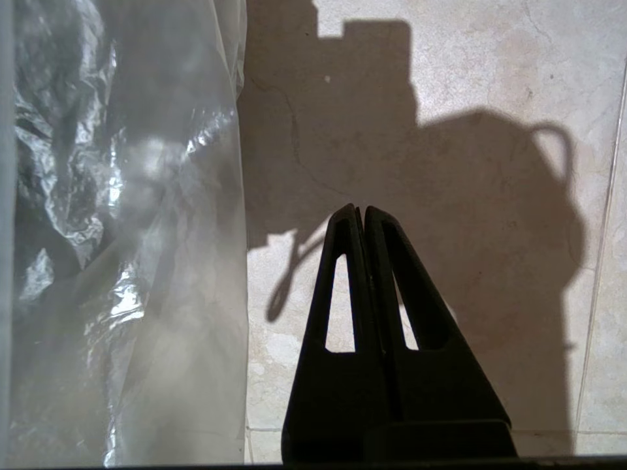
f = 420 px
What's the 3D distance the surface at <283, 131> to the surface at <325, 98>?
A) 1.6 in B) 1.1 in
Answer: A)
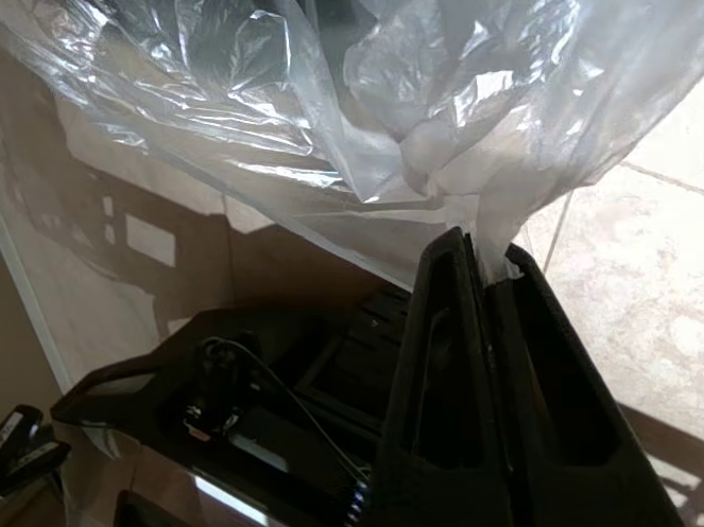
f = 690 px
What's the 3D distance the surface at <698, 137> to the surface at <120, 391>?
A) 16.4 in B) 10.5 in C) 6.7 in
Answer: A)
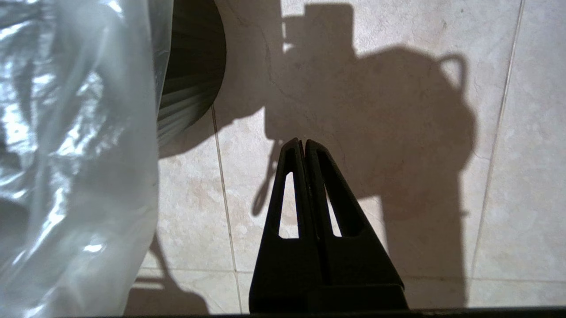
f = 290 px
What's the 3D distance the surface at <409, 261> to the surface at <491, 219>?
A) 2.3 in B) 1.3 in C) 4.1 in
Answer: C)
